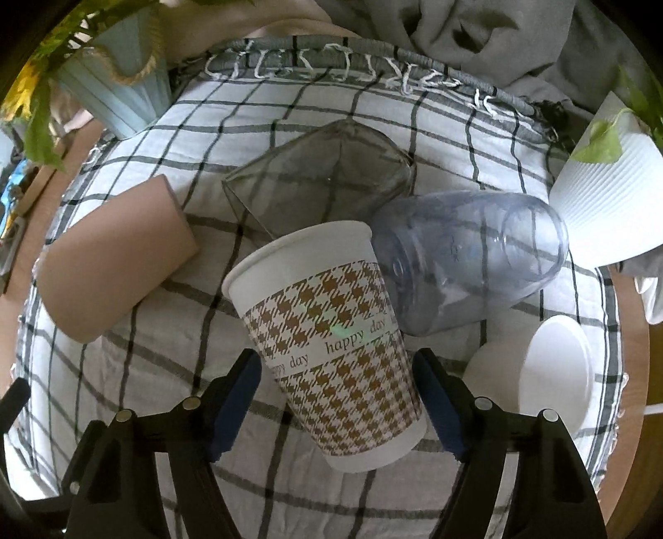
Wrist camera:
Operator: I'm about to grab the patterned paper cup at x=309, y=296. How wide is it?
1. 3.7 in 2. 1.9 in
Robot: 2
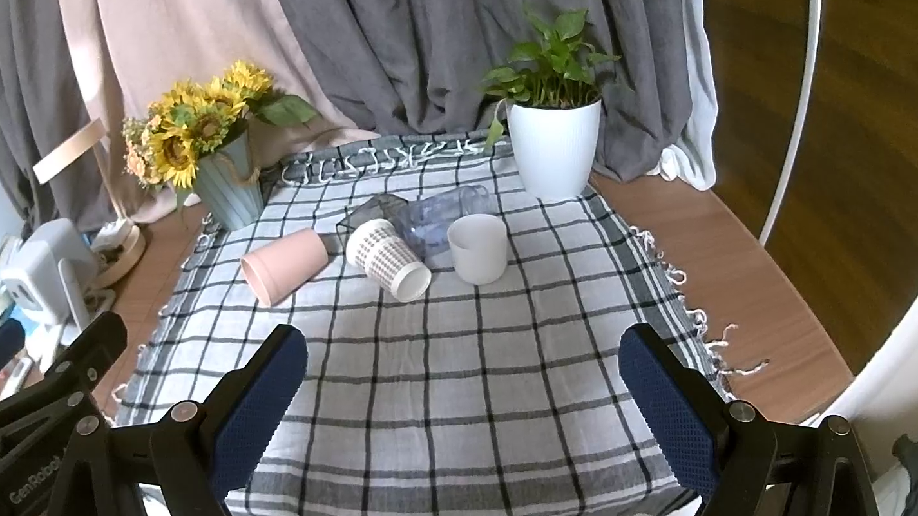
Operator: I'm about to grab the white cup at x=475, y=239. How wide is it?
1. 2.4 in 2. 1.5 in
Robot: 1
